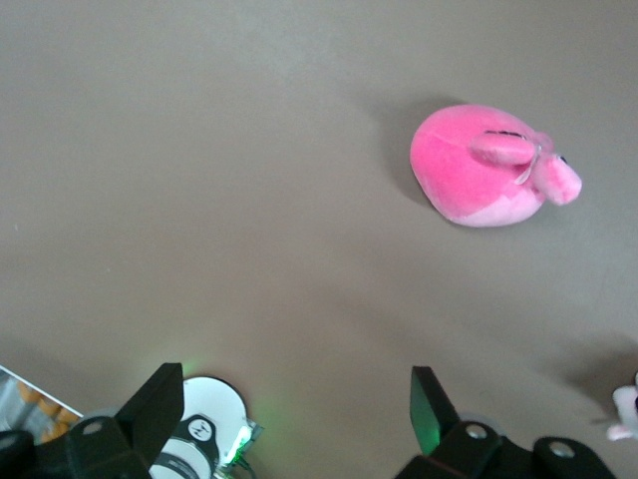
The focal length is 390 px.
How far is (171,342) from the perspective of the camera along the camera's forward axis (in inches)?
27.28

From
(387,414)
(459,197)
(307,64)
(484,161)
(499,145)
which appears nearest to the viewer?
(499,145)

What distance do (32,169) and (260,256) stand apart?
16.10 inches

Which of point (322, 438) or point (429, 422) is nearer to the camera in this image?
point (429, 422)

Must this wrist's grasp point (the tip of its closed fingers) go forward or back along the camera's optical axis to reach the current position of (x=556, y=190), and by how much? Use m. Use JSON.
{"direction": "forward", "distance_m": 0.234}

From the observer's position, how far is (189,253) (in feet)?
2.120

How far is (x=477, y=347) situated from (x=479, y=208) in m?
0.283

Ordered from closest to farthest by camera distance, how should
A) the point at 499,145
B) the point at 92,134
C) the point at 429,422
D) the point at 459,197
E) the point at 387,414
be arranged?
the point at 429,422
the point at 499,145
the point at 459,197
the point at 92,134
the point at 387,414

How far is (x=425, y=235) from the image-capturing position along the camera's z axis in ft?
1.969

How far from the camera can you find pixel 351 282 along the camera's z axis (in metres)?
0.631

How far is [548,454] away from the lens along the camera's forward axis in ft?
0.312

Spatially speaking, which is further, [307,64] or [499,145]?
[307,64]

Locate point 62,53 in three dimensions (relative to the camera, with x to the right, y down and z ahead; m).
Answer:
(-0.396, -0.290, 0.585)

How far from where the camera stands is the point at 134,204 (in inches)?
24.99

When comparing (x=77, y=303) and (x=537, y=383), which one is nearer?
(x=537, y=383)

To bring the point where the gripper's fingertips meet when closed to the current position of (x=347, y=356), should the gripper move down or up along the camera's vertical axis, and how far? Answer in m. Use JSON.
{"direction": "down", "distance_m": 0.132}

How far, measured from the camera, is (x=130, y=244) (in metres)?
0.654

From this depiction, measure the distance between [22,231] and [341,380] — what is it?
616 millimetres

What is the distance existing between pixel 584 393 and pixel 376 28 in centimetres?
66.8

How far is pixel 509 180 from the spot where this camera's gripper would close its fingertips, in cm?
37.3

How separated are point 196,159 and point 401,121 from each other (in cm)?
31.8

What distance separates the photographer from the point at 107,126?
1.989 ft

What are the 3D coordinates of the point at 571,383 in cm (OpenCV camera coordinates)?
(41.7, 23.3, 63.8)

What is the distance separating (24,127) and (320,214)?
0.500 meters

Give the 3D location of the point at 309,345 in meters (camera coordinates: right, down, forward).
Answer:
(-0.021, 0.176, 0.667)

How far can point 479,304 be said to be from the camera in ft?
2.031

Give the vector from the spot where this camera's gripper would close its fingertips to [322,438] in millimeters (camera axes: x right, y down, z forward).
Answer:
(12, 298, 548)
